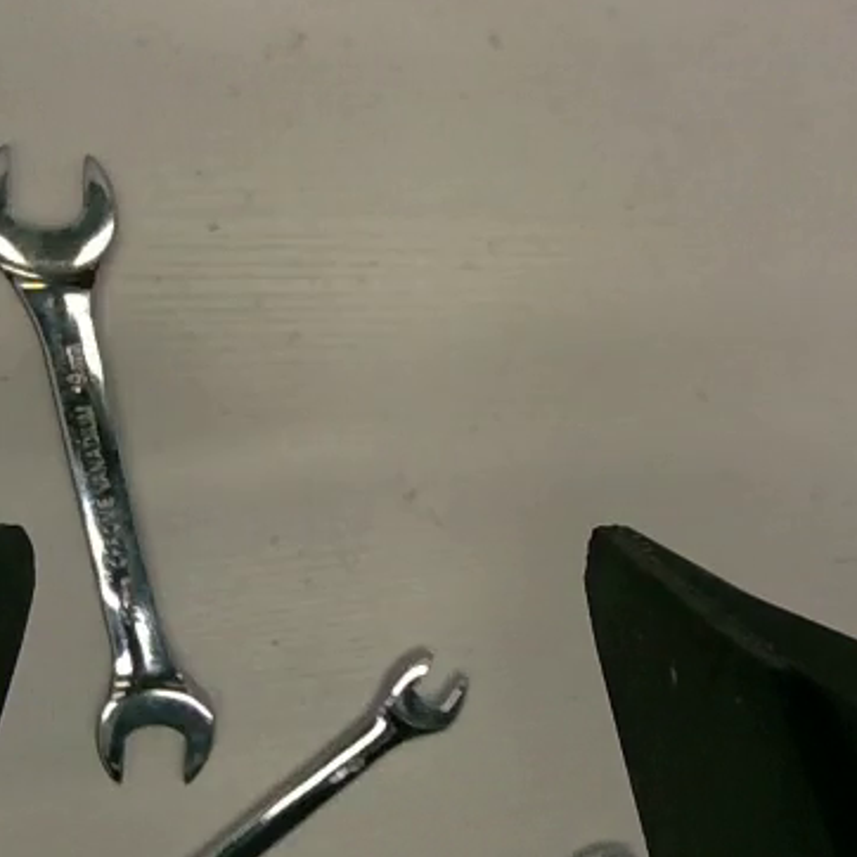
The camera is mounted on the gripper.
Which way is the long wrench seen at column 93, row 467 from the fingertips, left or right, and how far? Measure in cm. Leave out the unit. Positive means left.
+6

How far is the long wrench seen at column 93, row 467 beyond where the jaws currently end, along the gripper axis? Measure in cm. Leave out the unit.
8

